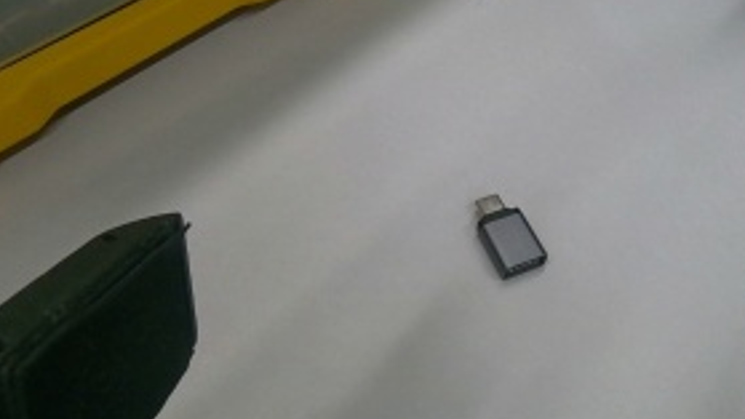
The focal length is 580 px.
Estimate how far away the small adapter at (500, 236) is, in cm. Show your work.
Actual size ≈ 1.4 cm
Edges: (486, 245), (526, 223)
Apparent size = sqrt((526 - 486)^2 + (245 - 223)^2) = 46 px
Distance from the camera = focal length * actual size / apparent size = 580 * 1.4 / 46 = 17.7 cm
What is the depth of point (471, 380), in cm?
15.1
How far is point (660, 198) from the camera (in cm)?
18.5
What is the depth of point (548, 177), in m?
0.190
